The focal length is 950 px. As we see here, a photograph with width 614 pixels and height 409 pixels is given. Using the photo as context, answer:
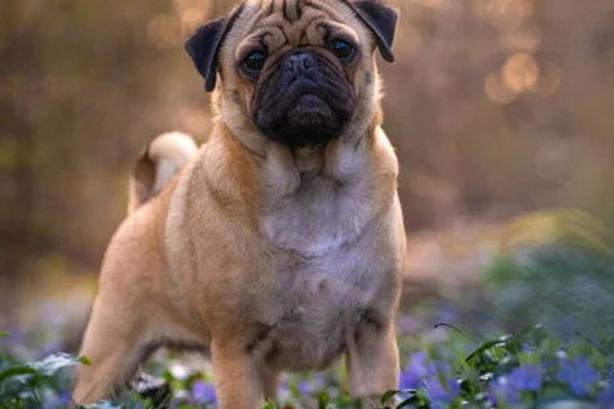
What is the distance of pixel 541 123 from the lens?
17.3m

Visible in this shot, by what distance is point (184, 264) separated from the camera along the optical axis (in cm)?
443

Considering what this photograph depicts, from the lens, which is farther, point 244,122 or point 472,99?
point 472,99

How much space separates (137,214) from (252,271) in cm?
150

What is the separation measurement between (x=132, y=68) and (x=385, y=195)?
13.2m

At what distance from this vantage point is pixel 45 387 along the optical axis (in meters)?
5.62

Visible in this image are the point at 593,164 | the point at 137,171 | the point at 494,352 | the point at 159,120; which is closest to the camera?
the point at 494,352

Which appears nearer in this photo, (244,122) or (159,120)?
(244,122)

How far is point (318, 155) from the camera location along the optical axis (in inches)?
165

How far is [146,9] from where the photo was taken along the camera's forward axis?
57.0 ft

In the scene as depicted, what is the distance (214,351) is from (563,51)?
13.6 meters

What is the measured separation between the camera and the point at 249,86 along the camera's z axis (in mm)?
4273

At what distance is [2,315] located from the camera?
981cm

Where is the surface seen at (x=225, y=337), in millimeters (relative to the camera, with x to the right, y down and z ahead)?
(-343, 560, 3999)

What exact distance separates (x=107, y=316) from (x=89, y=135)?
10193 millimetres

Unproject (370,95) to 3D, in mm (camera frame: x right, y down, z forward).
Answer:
(283, -486, 4229)

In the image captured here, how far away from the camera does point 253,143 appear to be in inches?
165

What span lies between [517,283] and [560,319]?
4264 millimetres

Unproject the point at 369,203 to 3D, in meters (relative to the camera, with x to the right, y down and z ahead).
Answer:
(0.27, -0.01, 4.08)

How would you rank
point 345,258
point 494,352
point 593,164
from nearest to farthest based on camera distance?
point 494,352
point 345,258
point 593,164

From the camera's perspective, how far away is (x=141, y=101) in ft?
50.8

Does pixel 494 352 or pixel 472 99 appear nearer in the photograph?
pixel 494 352

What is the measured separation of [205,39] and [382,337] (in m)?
1.57
